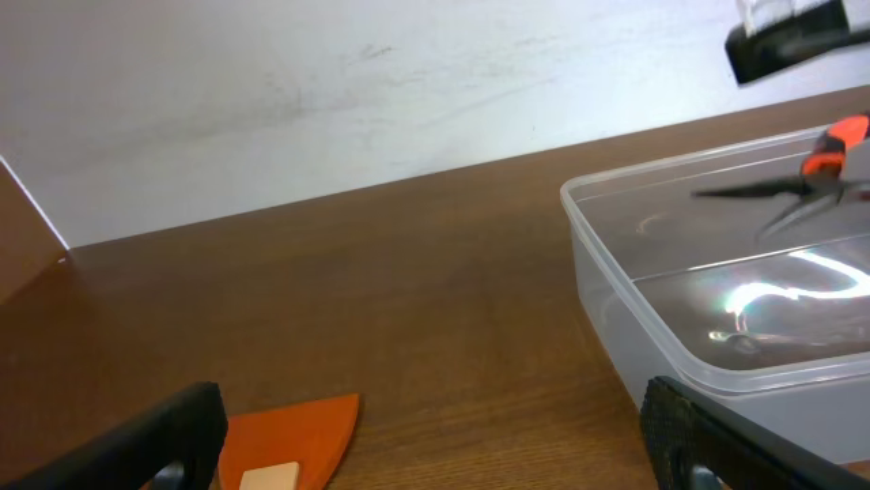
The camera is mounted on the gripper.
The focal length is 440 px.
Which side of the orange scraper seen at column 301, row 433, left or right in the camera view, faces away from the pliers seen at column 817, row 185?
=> left
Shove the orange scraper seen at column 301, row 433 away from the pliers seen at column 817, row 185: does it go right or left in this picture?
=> left
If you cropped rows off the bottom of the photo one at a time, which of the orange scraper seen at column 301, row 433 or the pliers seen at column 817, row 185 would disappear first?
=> the orange scraper
